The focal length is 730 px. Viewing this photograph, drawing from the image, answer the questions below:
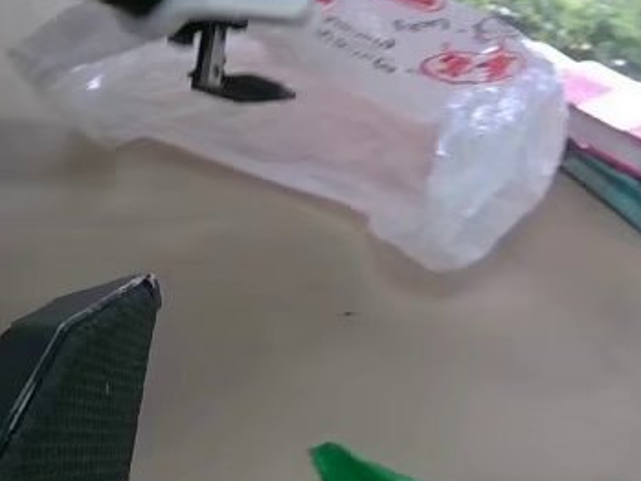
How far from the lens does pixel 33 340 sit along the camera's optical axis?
74 mm

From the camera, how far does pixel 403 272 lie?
397 millimetres

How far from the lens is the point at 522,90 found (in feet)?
1.42

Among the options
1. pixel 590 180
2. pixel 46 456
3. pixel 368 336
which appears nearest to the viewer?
pixel 46 456

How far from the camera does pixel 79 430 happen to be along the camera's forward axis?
0.07m

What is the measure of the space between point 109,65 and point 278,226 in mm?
148

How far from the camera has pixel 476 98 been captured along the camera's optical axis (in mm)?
420

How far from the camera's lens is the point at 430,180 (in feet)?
1.31

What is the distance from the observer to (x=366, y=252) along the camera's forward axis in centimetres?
40.5

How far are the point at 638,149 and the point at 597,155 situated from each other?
3.3 centimetres

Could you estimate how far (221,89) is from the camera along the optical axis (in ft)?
1.29

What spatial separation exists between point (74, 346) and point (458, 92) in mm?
380

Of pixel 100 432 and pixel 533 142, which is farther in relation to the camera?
pixel 533 142

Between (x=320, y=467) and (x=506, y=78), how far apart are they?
293mm

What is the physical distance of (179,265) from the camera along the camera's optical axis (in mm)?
350

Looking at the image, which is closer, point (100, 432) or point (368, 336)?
point (100, 432)

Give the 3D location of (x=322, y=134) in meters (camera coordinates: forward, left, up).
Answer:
(0.453, -0.001, 0.066)

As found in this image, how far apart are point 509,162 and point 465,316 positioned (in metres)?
0.10

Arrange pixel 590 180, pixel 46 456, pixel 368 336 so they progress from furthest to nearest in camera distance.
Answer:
pixel 590 180 → pixel 368 336 → pixel 46 456

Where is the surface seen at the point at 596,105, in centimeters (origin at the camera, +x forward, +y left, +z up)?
(61.2, -23.6, 11.6)

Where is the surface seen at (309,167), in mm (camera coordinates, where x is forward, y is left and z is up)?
(445, 6, 44)

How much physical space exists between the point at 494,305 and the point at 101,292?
328 millimetres

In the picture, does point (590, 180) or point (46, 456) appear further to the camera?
point (590, 180)
